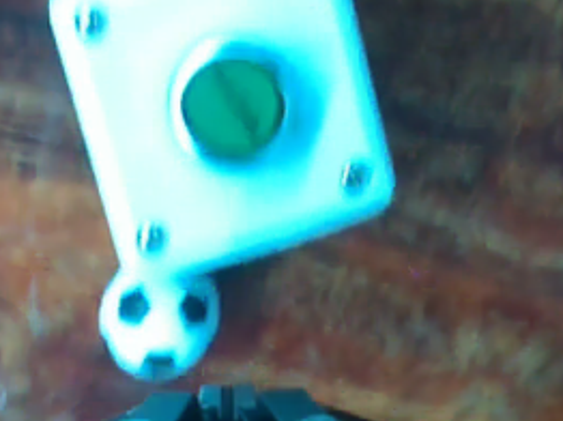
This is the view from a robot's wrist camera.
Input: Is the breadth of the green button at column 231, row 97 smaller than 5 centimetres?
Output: Yes
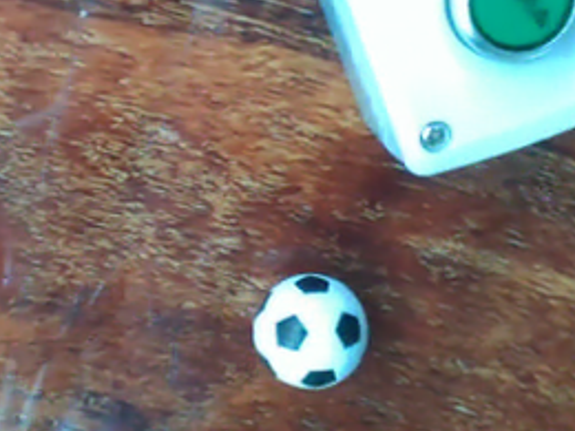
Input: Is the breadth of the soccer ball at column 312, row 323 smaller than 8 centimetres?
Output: Yes
